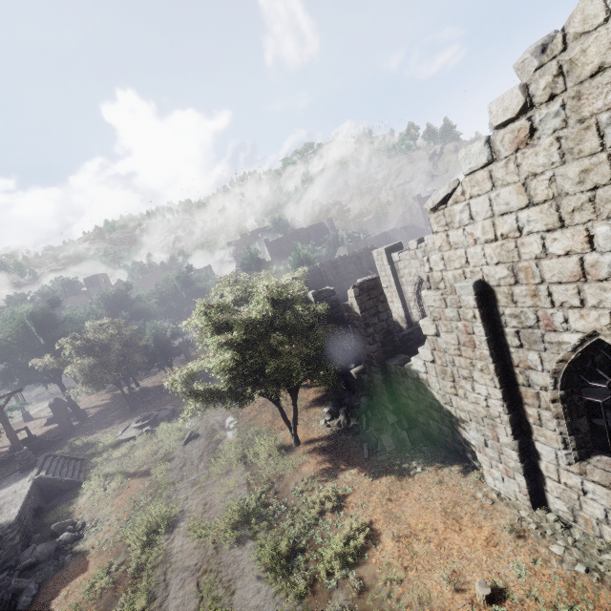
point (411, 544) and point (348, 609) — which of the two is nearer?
point (348, 609)

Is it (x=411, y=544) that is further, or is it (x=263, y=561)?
(x=263, y=561)

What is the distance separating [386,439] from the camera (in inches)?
465

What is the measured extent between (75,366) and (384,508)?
26.4 metres

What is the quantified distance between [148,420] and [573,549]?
79.4 ft

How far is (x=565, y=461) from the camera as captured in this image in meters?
6.57

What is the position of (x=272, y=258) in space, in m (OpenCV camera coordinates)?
(-8.15, -11.69, 75.56)

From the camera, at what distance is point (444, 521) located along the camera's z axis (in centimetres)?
805

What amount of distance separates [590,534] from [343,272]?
22866 mm

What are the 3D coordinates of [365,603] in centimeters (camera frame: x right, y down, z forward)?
(134, 672, 688)

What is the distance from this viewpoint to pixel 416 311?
1736 cm

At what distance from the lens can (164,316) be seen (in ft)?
170

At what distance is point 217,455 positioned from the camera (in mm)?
15570

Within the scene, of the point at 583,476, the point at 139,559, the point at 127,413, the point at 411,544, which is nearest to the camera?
the point at 583,476

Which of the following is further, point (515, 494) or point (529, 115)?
point (515, 494)

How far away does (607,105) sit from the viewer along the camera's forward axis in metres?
4.00

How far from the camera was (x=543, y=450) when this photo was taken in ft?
22.8

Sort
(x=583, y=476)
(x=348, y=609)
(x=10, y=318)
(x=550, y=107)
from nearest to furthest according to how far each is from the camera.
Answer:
(x=550, y=107) → (x=583, y=476) → (x=348, y=609) → (x=10, y=318)

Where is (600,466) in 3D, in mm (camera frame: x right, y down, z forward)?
(5946, 3248, 6168)

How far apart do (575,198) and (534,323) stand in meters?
2.45

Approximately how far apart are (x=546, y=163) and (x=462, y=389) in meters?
5.57

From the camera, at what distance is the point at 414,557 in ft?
24.4

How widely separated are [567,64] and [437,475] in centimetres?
1013
